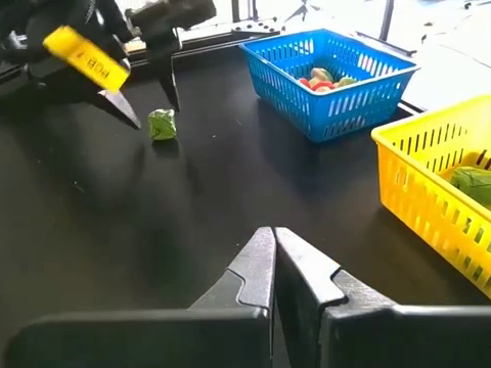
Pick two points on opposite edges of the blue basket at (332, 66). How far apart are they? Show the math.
Physical span ≈ 15.7 cm
Edges: (258, 96), (418, 65)
Span in the image = √((418 - 258)² + (96 - 65)²) = 163 px
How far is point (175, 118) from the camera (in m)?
0.37
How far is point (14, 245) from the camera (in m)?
0.24
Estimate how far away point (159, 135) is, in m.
0.33
